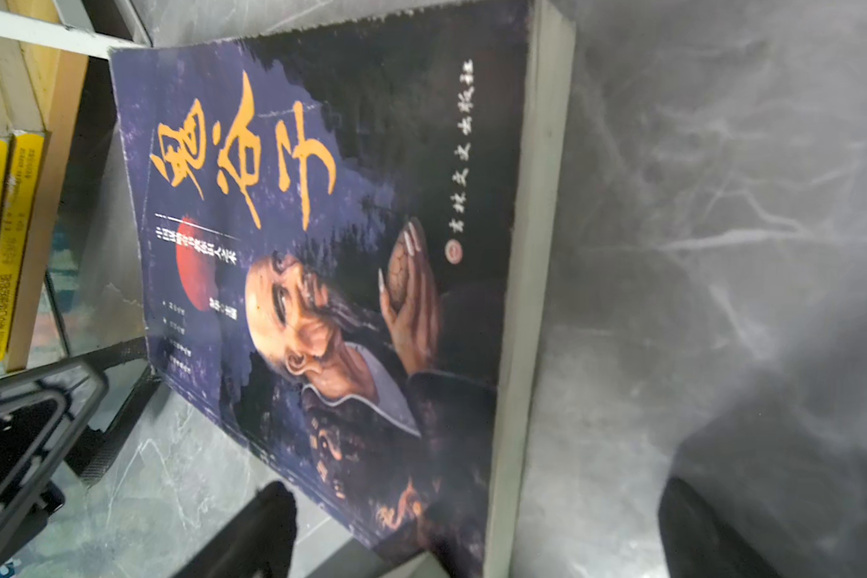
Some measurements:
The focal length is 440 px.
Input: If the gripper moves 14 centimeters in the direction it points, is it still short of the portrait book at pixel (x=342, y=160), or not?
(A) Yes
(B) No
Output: (B)
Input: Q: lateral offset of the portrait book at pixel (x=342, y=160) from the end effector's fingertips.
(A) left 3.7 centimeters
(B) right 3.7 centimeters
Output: (A)
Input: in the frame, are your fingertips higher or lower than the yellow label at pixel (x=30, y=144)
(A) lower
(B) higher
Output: (A)
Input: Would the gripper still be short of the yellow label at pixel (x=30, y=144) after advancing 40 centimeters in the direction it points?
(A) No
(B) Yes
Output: (A)
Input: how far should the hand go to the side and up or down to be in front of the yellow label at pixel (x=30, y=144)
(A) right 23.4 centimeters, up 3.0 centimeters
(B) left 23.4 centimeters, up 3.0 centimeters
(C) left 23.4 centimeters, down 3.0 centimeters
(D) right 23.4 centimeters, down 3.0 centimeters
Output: (B)
